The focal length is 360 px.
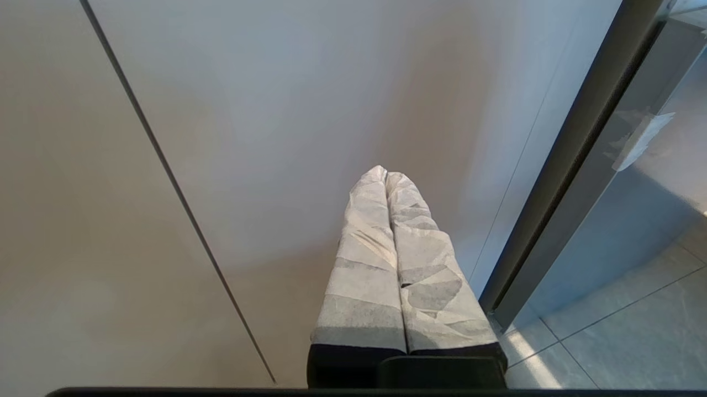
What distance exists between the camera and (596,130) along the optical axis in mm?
538

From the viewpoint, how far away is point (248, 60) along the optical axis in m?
0.281

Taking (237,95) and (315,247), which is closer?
(237,95)

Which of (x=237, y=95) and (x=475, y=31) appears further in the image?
(x=475, y=31)

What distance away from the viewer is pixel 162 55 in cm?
25.3

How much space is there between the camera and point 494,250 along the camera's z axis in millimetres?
747

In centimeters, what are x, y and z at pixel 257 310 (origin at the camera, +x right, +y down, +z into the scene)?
(-13.7, 16.1, 52.3)

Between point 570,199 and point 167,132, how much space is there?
2.036 ft

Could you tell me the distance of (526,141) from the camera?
524 mm

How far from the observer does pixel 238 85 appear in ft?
0.954

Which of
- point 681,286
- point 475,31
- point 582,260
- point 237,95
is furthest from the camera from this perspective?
point 681,286

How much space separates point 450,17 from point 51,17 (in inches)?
11.75

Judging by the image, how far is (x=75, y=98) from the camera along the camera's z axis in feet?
0.811

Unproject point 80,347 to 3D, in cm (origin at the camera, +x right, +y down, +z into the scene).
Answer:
(-31.3, 17.1, 41.5)

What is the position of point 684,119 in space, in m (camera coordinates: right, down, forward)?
(0.452, -0.108, 0.491)

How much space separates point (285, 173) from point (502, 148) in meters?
0.315

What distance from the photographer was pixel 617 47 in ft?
1.529

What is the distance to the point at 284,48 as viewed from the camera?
0.940 ft

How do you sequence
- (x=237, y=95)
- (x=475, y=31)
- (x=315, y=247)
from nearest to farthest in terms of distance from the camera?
1. (x=237, y=95)
2. (x=475, y=31)
3. (x=315, y=247)

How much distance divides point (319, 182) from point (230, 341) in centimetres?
31.4

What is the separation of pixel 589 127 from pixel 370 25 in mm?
415

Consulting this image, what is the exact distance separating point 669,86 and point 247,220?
0.518 metres

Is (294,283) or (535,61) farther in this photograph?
(294,283)
